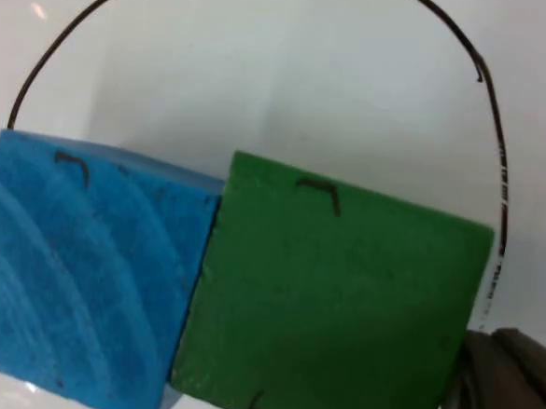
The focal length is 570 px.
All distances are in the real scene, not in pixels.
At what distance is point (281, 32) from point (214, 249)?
7.8 centimetres

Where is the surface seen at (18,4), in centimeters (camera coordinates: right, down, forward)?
(-7.8, -6.2, 17.7)

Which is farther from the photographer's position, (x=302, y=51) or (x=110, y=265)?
(x=302, y=51)

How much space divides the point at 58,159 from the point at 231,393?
59 mm

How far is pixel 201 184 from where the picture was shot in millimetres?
122

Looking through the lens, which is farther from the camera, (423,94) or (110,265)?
(423,94)

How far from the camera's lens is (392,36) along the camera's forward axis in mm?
156

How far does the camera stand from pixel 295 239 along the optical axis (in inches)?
4.26

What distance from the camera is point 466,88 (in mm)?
152

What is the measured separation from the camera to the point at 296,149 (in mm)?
160

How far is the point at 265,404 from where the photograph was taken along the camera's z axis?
0.109 m

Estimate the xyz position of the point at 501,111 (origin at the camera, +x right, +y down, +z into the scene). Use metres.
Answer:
(0.059, -0.024, 0.150)

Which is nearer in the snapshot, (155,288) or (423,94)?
(155,288)

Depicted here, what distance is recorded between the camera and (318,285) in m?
0.107

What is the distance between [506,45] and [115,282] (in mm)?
114

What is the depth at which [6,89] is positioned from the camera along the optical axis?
178 mm

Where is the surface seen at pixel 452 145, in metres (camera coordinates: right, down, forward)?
(0.048, -0.016, 0.152)

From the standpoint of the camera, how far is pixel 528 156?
149 millimetres

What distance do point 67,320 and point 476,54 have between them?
0.119m

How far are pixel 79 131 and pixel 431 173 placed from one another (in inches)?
4.07

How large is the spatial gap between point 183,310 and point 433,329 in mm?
48
